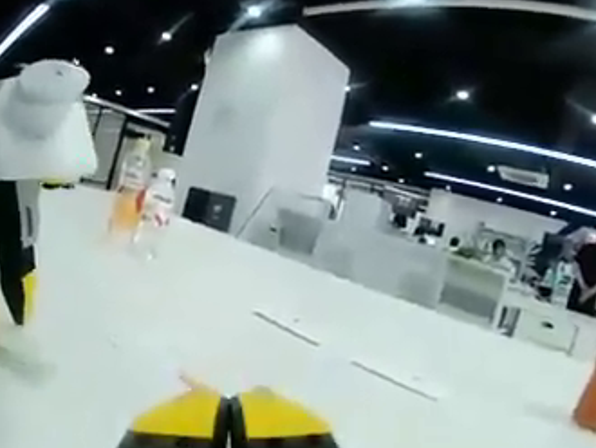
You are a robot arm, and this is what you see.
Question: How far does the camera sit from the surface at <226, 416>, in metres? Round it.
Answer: 0.10 metres

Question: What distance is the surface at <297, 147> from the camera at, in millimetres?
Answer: 3204 millimetres

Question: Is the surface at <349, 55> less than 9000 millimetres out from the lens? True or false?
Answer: True

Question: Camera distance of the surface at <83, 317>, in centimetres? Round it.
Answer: 34 centimetres

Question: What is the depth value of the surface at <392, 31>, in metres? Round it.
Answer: 3.29 metres

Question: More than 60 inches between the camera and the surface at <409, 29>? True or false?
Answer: True

